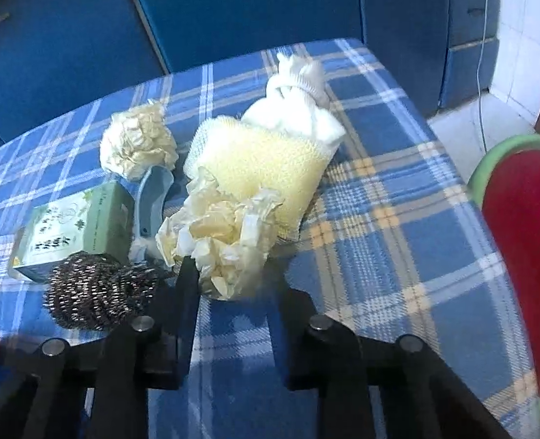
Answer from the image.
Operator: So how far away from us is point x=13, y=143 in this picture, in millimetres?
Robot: Roughly 329 millimetres.
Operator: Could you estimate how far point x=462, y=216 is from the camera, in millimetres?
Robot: 145 millimetres.
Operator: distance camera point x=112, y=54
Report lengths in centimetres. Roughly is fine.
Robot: About 42 centimetres.
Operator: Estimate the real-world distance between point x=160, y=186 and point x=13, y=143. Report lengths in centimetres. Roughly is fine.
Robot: Straight line: 37 centimetres.
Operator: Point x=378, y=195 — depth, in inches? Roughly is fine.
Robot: 7 inches from the camera.
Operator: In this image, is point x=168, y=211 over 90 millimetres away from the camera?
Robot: Yes.
